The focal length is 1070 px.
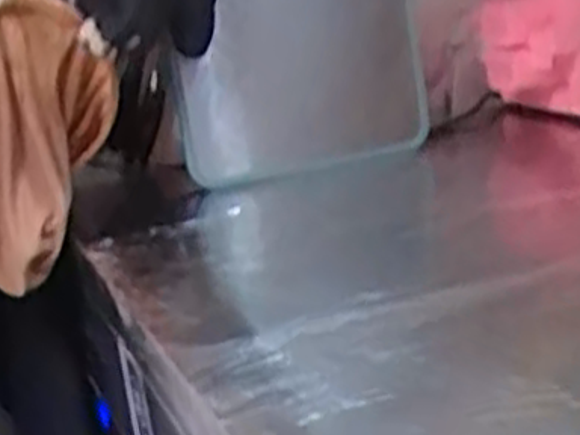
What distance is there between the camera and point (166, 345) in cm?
75.8

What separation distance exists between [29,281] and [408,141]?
0.497m

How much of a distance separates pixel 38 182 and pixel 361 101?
0.455 metres

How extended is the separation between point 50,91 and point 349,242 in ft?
1.171

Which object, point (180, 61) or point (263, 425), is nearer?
point (263, 425)

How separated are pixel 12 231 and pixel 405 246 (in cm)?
40.9

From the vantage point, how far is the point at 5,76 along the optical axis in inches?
45.68

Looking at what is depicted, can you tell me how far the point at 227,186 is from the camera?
49.74 inches

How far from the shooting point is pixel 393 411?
61.4 cm

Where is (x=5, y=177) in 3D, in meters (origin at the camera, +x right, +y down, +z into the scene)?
(-0.298, -0.042, 1.144)

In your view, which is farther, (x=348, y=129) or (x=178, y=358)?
(x=348, y=129)

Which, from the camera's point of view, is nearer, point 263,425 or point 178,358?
point 263,425

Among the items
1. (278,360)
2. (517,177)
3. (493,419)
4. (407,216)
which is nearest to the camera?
(493,419)

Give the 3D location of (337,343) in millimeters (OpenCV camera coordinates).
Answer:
(32, 85, 716)

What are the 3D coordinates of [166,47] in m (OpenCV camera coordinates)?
(-0.136, -0.189, 1.204)

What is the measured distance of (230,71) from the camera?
58.58 inches

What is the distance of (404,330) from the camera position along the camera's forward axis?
0.723 meters

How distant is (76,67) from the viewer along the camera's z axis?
3.793 feet

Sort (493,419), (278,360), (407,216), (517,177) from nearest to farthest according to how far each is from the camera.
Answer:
(493,419), (278,360), (407,216), (517,177)

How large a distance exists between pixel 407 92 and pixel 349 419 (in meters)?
0.819

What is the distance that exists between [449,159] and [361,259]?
0.260m

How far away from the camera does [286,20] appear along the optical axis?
1.458 meters

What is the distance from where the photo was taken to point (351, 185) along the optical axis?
3.829 feet
